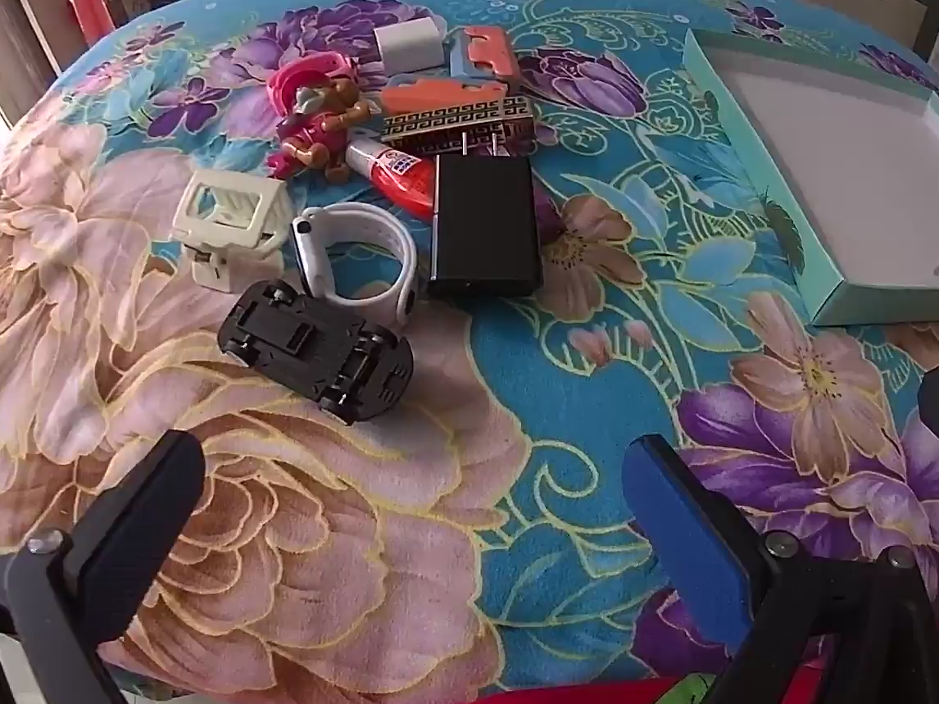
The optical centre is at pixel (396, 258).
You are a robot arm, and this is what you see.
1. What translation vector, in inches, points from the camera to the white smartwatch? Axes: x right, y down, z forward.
(-1.1, -1.1, 8.5)
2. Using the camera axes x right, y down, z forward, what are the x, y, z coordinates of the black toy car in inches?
(-0.8, 1.1, 6.7)
